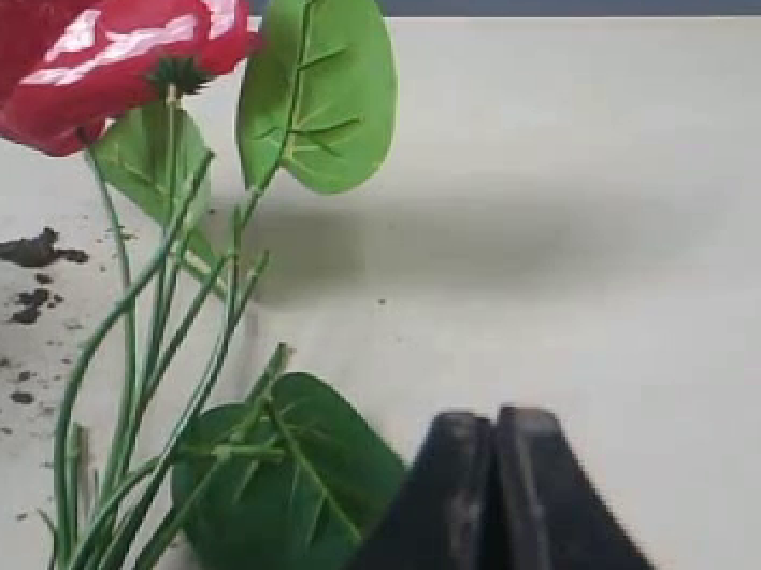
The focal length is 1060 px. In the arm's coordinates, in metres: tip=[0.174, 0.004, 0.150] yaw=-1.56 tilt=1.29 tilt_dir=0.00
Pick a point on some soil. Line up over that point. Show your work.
Soil: at (33, 252)
Spot straight below the gripper: below the picture
Gap right in the picture ~ -0.198 m
Gap up in the picture ~ 0.292 m
Picture right, in the arm's axes = (cos(yaw), sin(yaw)) = (cos(-1.56), sin(-1.56)) = (0.011, -1.000)
Picture up, in the arm's axes = (-sin(yaw), cos(yaw)) = (1.000, 0.011)
Move = gap right * picture right + gap up * picture up = -0.198 * (0.011, -1.000) + 0.292 * (1.000, 0.011) = (0.290, 0.201) m
Target = tip + move = (0.174, 0.004) + (0.290, 0.201) = (0.464, 0.205) m
Length of the move = sqrt(0.290**2 + 0.201**2) = 0.353 m
Lined up before moving (within 0.02 m)? 0.353 >= 0.02, so no
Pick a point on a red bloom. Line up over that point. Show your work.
Red bloom: at (41, 48)
Spot straight below the gripper: below the picture
Gap right in the picture ~ -0.187 m
Gap up in the picture ~ 0.325 m
Picture right, in the arm's axes = (cos(yaw), sin(yaw)) = (cos(-1.56), sin(-1.56)) = (0.011, -1.000)
Picture up, in the arm's axes = (-sin(yaw), cos(yaw)) = (1.000, 0.011)
Move = gap right * picture right + gap up * picture up = -0.187 * (0.011, -1.000) + 0.325 * (1.000, 0.011) = (0.323, 0.191) m
Target = tip + move = (0.174, 0.004) + (0.323, 0.191) = (0.497, 0.195) m
Length of the move = sqrt(0.323**2 + 0.191**2) = 0.375 m
Lined up before moving (within 0.02 m)? 0.375 >= 0.02, so no
